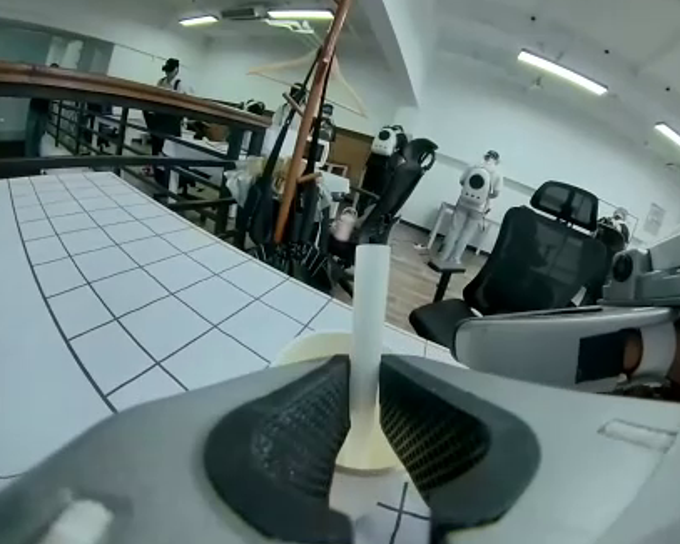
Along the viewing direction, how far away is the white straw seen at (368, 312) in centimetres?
Approx. 9 cm.

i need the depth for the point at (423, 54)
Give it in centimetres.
Approx. 247 cm.

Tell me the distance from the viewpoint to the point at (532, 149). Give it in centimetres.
Approx. 304 cm.

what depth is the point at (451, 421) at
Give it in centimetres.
Approx. 7 cm.

